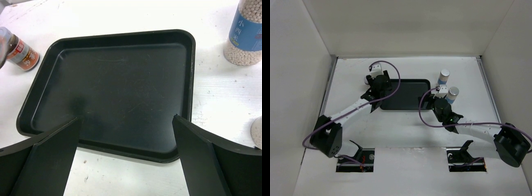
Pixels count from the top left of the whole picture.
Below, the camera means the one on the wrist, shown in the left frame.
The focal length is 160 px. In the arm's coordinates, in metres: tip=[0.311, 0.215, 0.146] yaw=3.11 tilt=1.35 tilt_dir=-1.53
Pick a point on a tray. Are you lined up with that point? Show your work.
Tray: pixel (122, 81)
Where the gripper would land if lowered vertically: (153, 144)
Offset right in the picture ≈ -0.050 m
Offset up in the picture ≈ 0.124 m
Picture right, in the arm's axes = (cos(yaw), sin(yaw)) = (cos(3.11), sin(3.11)) = (-1.000, 0.032)
Picture up, in the arm's axes = (-sin(yaw), cos(yaw)) = (-0.032, -1.000)
Move = offset right × picture right + offset up × picture up = -0.050 × (-1.000, 0.032) + 0.124 × (-0.032, -1.000) = (0.046, -0.126) m
New position = tip + move = (0.311, 0.215) + (0.046, -0.126) = (0.357, 0.089) m
Distance to move = √(0.046² + (-0.126)²) = 0.134 m
Lined up (within 0.02 m)? 0.134 ≥ 0.02, so no
